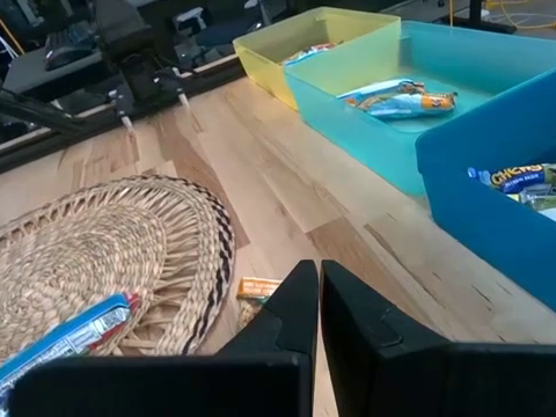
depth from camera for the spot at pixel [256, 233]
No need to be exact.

34 cm

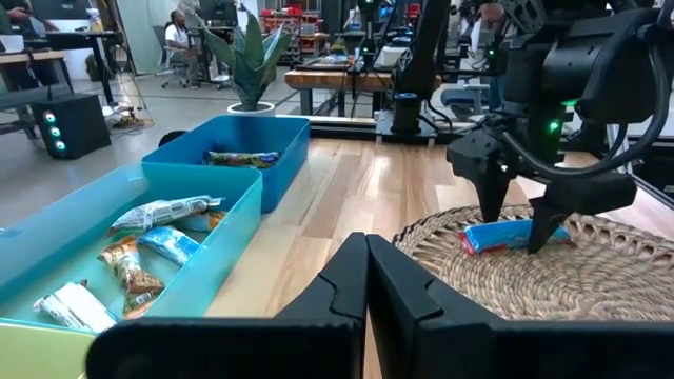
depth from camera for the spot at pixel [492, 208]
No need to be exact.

41 cm

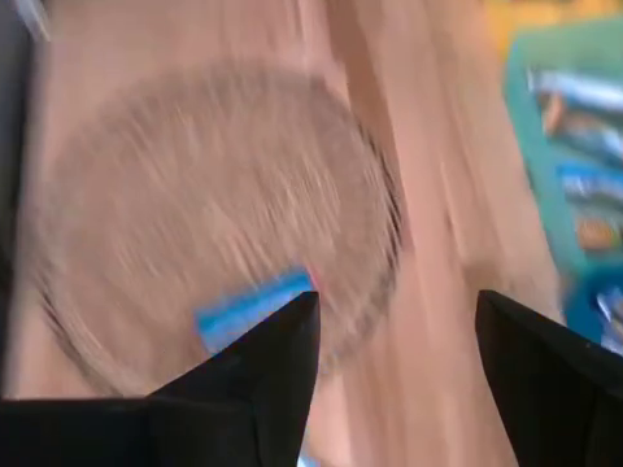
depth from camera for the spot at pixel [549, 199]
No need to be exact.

41 cm

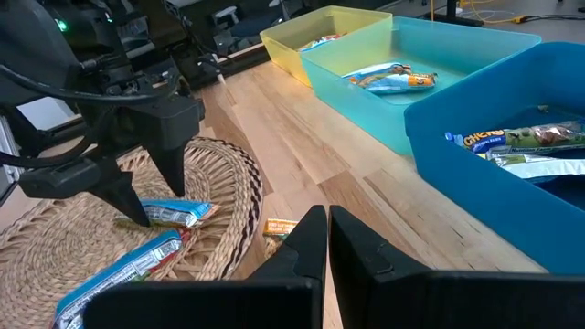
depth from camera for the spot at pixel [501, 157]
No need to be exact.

25 cm

